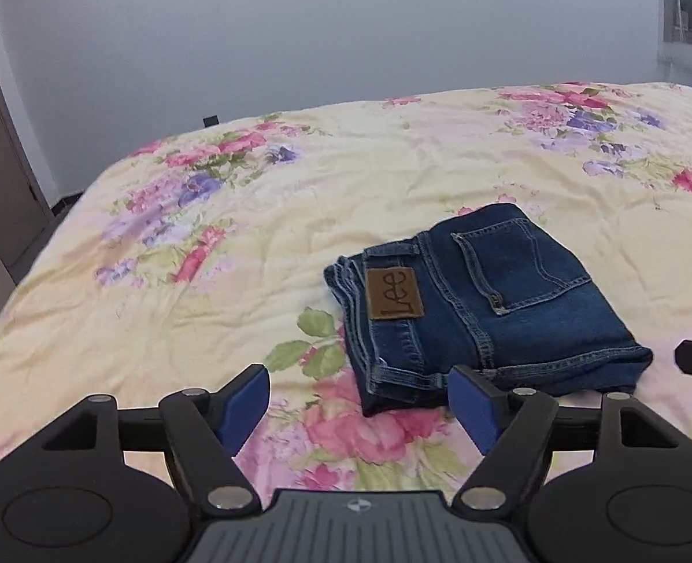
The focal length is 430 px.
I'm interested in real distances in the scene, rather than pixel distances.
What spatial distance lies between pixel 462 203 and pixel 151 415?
565 millimetres

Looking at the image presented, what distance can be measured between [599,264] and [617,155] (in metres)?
0.318

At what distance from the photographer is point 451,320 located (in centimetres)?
37.9

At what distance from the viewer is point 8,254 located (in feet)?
6.615

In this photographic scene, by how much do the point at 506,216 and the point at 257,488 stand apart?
15.53 inches

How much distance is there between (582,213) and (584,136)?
282mm

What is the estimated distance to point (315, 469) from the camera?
32.5 cm

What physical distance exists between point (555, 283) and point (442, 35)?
6.013ft

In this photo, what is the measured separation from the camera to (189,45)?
1.856m

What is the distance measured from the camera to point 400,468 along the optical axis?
1.058 feet

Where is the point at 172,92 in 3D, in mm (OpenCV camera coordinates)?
(-940, -1008, 2021)

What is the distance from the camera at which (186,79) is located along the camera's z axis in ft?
6.478

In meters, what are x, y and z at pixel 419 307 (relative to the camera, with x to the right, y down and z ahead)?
(0.072, 0.025, 0.415)

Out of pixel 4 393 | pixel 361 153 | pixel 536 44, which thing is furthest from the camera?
pixel 536 44

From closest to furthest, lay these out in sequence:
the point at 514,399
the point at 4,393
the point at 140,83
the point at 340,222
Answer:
the point at 514,399, the point at 4,393, the point at 340,222, the point at 140,83

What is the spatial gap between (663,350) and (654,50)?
2372 mm

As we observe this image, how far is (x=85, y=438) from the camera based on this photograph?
79 mm

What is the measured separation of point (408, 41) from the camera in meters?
1.810

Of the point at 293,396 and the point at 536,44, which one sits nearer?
the point at 293,396

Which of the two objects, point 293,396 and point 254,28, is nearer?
point 293,396

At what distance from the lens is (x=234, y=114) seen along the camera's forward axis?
2.095 meters

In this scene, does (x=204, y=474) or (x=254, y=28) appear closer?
(x=204, y=474)

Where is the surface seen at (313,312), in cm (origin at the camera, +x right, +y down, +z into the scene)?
(-3.6, 3.4, 46.9)
